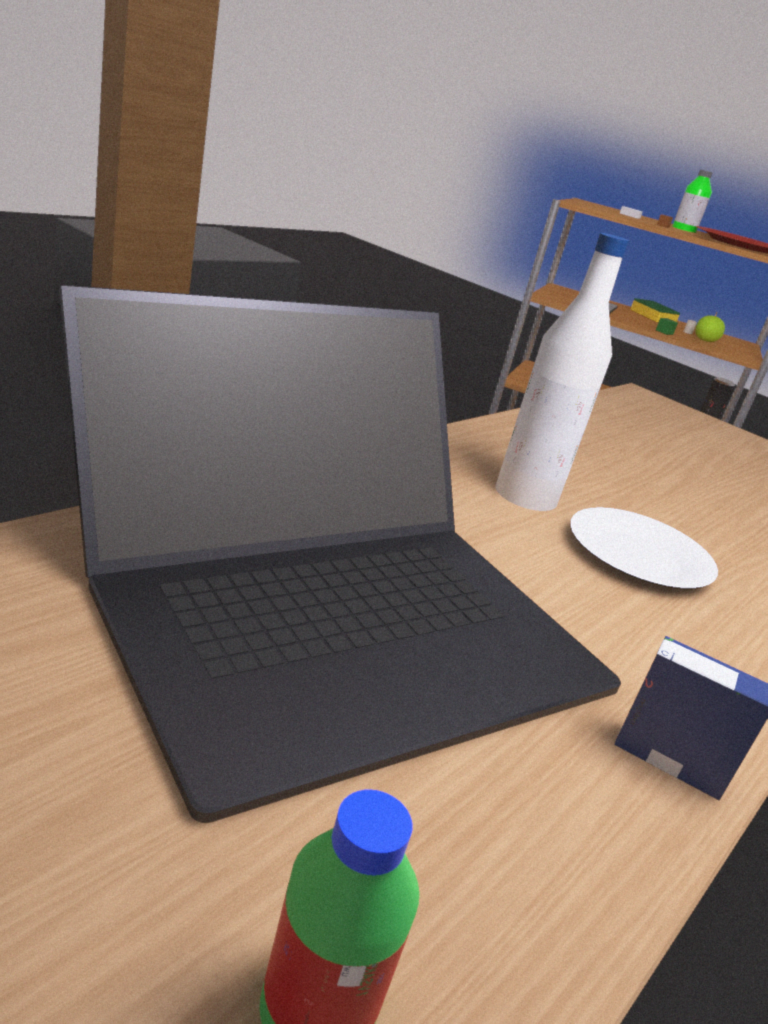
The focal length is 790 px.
Sanity check: how long is the bottle at pixel (562, 388) really? Roughly is fine.
12 in
closest to cam between the bottle at pixel (562, 388) and the box?
The box
What's the grasp width for the bottle at pixel (562, 388)? Roughly is fine.
3 in
